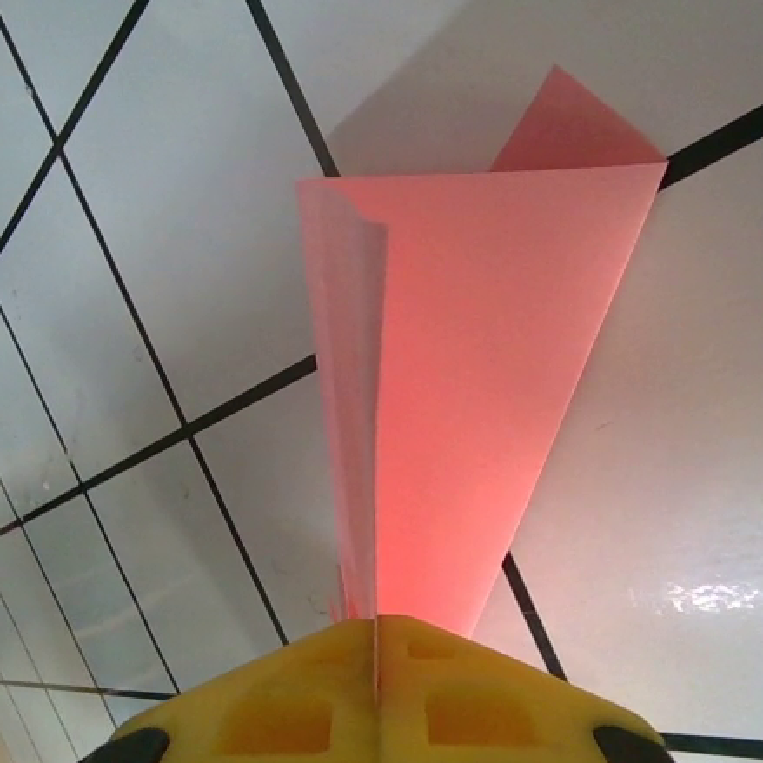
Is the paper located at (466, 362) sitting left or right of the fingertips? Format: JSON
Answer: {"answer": "right"}
